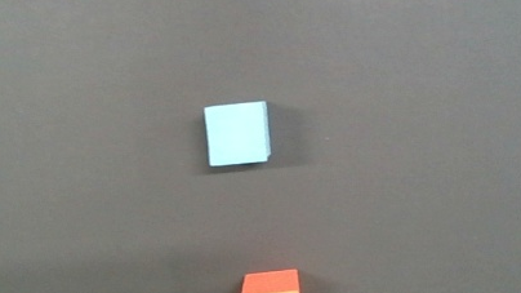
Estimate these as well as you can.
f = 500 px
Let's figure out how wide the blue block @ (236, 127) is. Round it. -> I'd say 6 cm.
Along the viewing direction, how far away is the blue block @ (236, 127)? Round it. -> About 49 cm from the camera.
